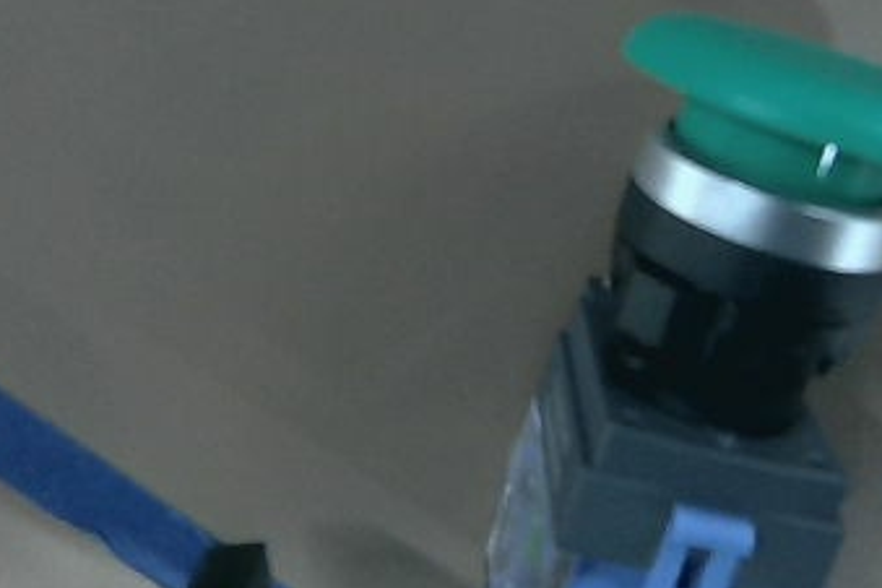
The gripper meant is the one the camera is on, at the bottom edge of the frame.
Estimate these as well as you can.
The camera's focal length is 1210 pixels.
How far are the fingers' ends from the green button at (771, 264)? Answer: 63 millimetres
